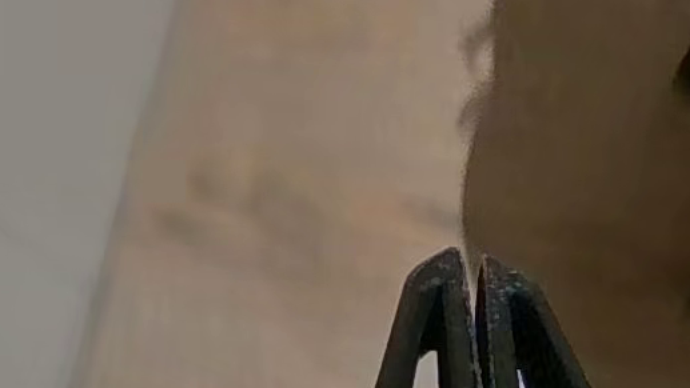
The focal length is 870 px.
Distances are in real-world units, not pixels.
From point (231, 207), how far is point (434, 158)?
7.64 inches

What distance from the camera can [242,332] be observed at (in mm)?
785

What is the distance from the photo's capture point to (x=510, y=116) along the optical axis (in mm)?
831

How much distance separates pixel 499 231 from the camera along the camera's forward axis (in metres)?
0.786

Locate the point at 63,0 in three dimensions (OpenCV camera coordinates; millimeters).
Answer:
(-213, -144, 702)

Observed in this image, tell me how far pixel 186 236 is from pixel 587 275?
0.368m

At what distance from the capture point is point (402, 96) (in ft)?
2.781

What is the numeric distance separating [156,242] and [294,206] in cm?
13.2

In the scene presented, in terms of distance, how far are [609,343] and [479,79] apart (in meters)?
0.281

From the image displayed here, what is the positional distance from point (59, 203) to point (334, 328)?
0.253 m

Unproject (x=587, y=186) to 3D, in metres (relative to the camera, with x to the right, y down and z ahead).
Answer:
(0.223, -0.007, 0.795)

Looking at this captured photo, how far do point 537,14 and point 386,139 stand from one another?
19.8 cm

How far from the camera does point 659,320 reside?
2.428ft

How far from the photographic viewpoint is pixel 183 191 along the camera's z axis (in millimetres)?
837

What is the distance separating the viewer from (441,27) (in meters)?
0.872

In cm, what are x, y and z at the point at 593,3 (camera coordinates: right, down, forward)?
(24.4, -18.5, 87.2)

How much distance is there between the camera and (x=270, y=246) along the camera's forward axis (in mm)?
808

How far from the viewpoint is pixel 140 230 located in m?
0.829
